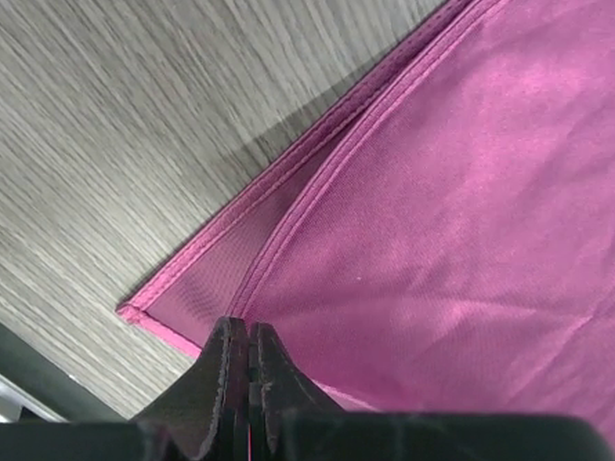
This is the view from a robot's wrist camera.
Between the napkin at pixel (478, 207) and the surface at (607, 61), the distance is 6 centimetres.
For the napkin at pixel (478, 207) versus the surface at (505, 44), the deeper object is the napkin at pixel (478, 207).
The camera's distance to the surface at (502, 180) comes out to 20 centimetres.
